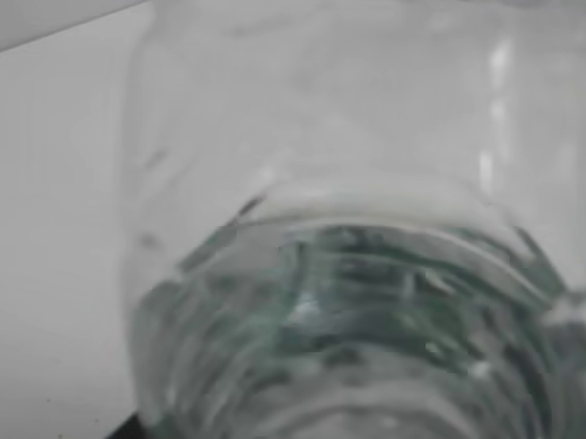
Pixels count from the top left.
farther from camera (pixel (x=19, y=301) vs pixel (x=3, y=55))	pixel (x=3, y=55)
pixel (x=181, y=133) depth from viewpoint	13.4 inches
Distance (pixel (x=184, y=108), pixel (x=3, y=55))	6.8 inches
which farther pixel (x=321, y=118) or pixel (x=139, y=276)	pixel (x=321, y=118)
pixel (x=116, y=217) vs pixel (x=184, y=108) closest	pixel (x=116, y=217)
